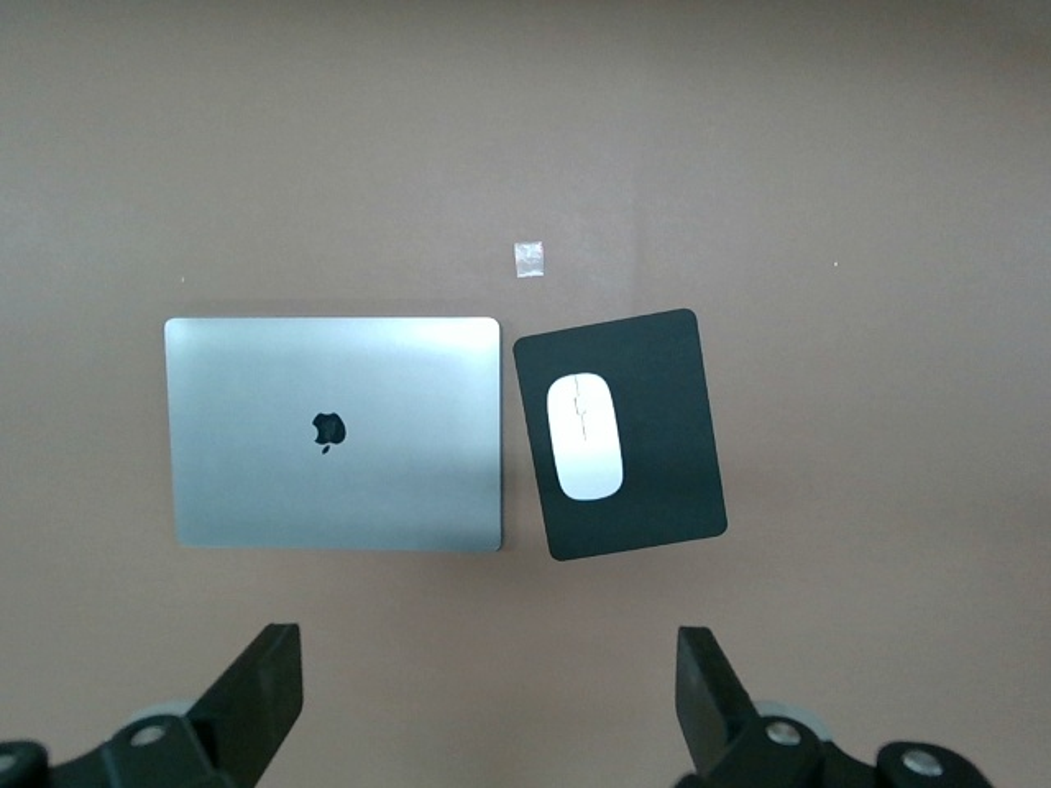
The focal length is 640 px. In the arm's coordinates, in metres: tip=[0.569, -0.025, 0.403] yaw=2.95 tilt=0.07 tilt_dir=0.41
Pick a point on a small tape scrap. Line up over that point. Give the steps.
Small tape scrap: at (527, 260)
Spot straight below the gripper: (545, 413)
Offset right in the image ≈ -0.012 m
Offset up in the image ≈ 0.134 m
Image right, in the arm's axes = (cos(yaw), sin(yaw)) = (cos(2.95), sin(2.95)) = (-0.982, 0.190)
Image up, in the arm's axes = (-sin(yaw), cos(yaw)) = (-0.190, -0.982)
Move = offset right × image right + offset up × image up = -0.012 × (-0.982, 0.190) + 0.134 × (-0.190, -0.982) = (-0.014, -0.134) m
Target = tip + move = (0.569, -0.025) + (-0.014, -0.134) = (0.555, -0.159) m
Length of the move = √((-0.014)² + (-0.134)²) = 0.135 m
Lined up before the move (within 0.02 m)? 0.135 ≥ 0.02, so no
